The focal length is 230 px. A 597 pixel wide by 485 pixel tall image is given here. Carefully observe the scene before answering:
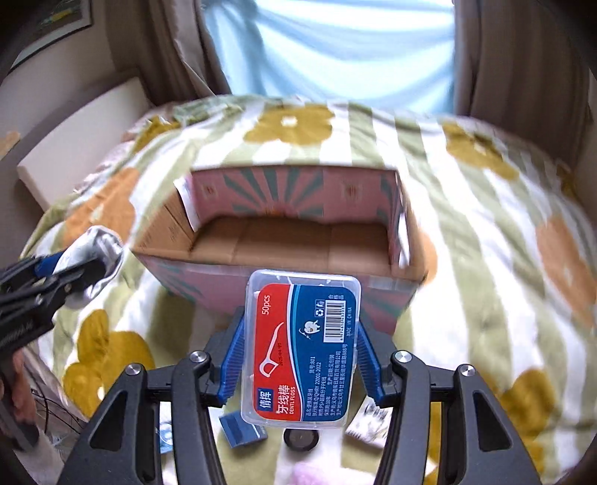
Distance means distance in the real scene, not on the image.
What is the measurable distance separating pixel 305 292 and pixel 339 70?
3.402 feet

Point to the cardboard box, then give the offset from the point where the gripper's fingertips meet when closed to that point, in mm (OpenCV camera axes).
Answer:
(291, 193), offset (-11, -116, 165)

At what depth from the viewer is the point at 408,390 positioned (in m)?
0.058

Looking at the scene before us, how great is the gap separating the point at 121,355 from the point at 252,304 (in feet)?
0.950

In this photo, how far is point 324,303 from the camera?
0.323 feet

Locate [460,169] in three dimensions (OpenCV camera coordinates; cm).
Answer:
(36.4, -19.1, 39.6)

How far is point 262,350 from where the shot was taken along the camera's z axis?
0.305 feet

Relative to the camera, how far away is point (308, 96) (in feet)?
2.822

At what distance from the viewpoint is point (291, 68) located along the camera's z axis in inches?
29.90

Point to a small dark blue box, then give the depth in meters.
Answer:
(242,429), 0.168 meters

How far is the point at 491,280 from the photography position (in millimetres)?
225

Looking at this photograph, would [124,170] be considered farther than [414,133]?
No

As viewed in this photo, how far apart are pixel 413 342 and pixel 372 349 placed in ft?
0.558

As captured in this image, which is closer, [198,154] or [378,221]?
[378,221]

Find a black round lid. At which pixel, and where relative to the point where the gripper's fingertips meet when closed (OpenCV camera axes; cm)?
(299, 438), offset (0.0, 13.7, 3.5)

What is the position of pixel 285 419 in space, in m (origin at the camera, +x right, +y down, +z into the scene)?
(-0.006, 0.075, 0.084)

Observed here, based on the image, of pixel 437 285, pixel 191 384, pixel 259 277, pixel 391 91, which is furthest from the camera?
pixel 391 91

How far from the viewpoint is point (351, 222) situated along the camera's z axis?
0.313m

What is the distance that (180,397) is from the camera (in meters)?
0.054

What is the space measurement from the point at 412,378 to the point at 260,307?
6.9 centimetres
